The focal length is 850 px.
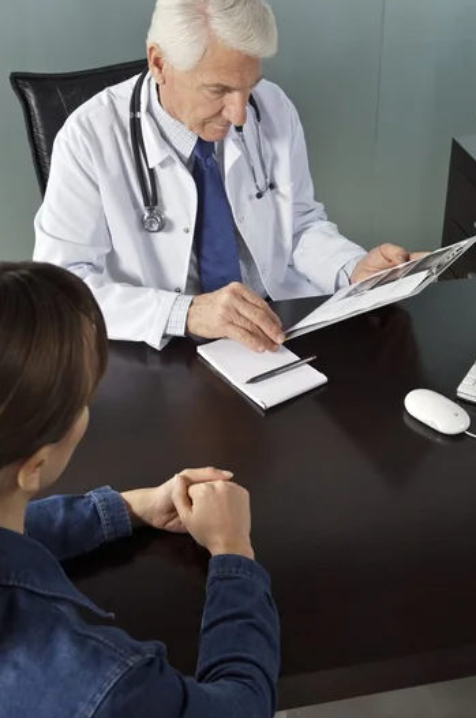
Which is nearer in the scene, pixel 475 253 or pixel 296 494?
pixel 296 494

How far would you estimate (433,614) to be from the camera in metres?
0.91

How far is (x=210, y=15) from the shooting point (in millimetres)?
1421

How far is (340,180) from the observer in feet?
9.38

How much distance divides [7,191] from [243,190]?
1150mm

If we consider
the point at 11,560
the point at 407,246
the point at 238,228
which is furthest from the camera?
the point at 407,246

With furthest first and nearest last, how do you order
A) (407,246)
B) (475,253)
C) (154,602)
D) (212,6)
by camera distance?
(407,246), (475,253), (212,6), (154,602)

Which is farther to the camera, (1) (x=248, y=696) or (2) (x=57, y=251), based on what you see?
(2) (x=57, y=251)

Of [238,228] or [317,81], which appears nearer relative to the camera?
[238,228]

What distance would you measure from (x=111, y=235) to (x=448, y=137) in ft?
5.45

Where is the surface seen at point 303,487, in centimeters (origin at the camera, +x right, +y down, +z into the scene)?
(8, 16, 108)

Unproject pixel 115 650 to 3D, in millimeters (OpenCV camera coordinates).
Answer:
(-99, 235, 686)

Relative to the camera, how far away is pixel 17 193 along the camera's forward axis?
2599mm

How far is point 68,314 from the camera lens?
676 mm

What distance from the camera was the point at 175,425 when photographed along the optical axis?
119 cm

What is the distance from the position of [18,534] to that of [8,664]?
10 cm

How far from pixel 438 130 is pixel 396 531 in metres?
2.13

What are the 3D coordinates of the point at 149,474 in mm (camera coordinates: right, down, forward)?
(-115, 150, 1103)

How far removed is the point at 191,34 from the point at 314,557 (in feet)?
2.99

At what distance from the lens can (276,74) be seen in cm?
260

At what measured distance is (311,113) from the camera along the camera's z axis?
2.70m

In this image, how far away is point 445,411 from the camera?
3.85ft

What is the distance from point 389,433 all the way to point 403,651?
0.36 m
